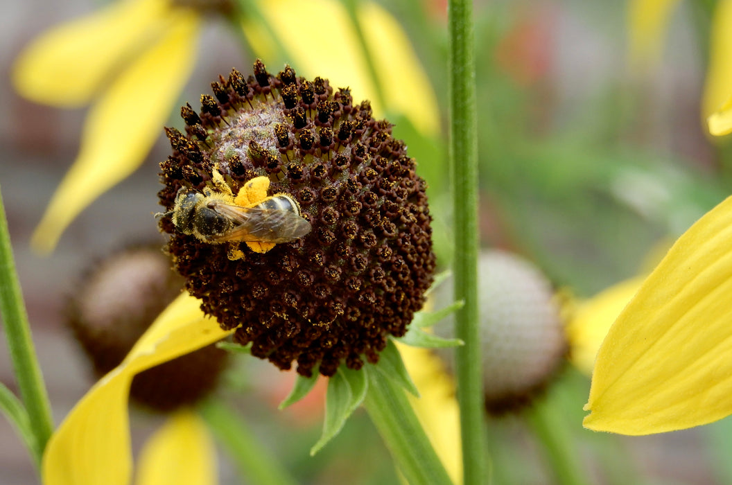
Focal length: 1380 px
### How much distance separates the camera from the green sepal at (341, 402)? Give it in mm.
About 85mm

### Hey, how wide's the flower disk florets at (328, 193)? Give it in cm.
About 1.5cm

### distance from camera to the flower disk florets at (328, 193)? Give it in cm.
About 8.0cm

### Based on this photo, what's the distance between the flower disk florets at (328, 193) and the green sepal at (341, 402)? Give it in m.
About 0.014m

